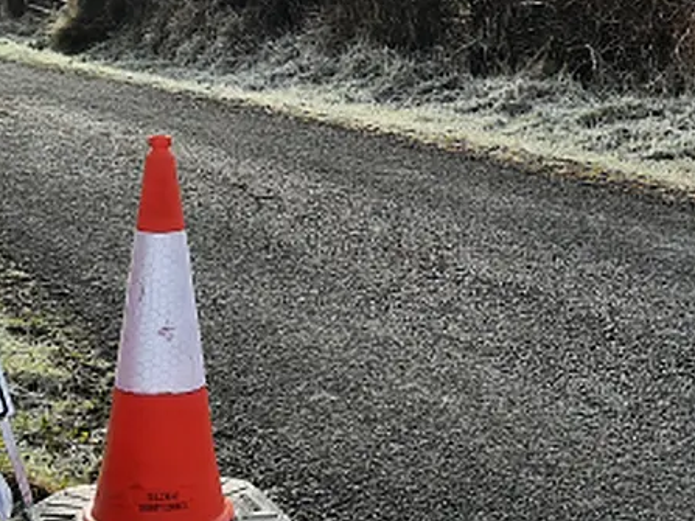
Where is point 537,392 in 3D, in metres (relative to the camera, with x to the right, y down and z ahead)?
(0.71, 0.49, 4.85)

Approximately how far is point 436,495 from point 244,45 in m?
12.6

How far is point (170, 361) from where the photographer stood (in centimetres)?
358

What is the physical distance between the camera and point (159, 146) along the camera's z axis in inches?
139

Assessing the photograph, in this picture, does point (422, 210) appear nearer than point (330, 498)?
No

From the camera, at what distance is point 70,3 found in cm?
1907

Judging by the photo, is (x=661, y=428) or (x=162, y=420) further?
(x=661, y=428)

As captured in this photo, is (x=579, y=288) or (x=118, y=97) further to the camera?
(x=118, y=97)

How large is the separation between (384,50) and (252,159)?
5109mm

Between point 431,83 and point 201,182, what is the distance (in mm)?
5144

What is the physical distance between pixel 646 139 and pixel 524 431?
625cm

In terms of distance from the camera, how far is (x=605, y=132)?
10566 mm

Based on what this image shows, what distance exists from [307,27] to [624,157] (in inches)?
260

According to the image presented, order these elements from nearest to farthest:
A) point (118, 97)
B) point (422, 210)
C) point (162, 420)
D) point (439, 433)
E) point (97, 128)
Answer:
point (162, 420) → point (439, 433) → point (422, 210) → point (97, 128) → point (118, 97)

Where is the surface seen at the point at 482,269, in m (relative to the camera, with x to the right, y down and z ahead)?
(0.67, 0.05, 6.46)

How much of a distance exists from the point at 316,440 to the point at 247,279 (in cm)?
200

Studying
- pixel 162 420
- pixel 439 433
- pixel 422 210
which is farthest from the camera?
pixel 422 210

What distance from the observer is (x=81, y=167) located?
900cm

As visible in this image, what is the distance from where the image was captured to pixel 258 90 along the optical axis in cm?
1420

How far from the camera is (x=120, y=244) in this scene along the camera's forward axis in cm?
697

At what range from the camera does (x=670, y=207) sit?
777 centimetres

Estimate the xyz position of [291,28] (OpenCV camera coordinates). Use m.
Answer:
(-0.68, -2.83, 15.89)

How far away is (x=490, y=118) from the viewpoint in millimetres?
11467
